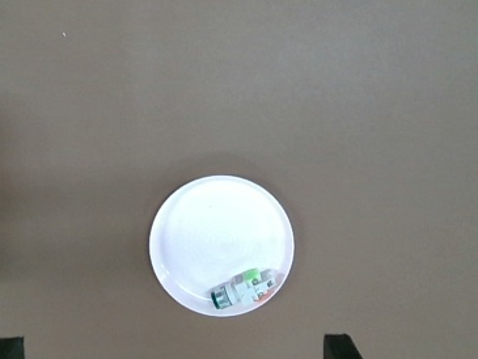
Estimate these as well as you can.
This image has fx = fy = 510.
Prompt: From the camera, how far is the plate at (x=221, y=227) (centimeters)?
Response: 65.8 centimeters

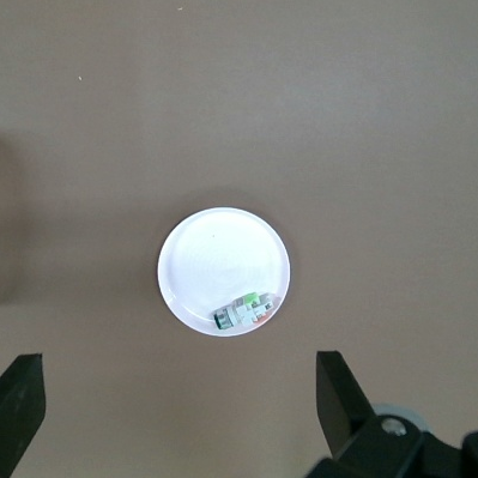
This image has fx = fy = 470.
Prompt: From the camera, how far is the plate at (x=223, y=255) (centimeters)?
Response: 65.9 centimeters

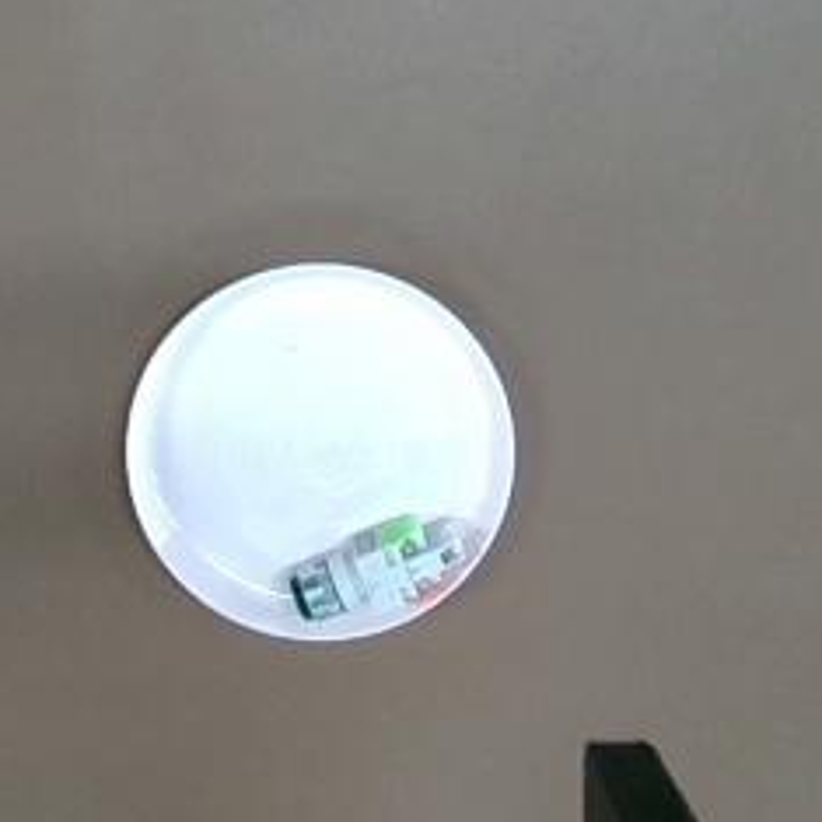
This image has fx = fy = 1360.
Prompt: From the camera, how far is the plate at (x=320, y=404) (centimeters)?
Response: 65.5 centimeters

